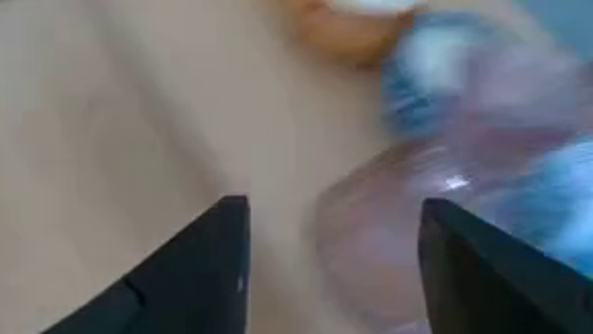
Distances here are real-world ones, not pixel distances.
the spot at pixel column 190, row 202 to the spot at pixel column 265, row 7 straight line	0.147 m
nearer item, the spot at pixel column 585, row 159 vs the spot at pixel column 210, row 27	the spot at pixel column 585, row 159
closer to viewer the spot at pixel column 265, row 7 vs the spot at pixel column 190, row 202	the spot at pixel column 265, row 7
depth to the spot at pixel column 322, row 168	0.255 m
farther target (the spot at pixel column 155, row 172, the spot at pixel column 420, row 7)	the spot at pixel column 155, row 172
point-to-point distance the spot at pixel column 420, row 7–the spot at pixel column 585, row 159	0.089 m
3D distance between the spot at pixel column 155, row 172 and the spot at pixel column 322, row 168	0.183 m
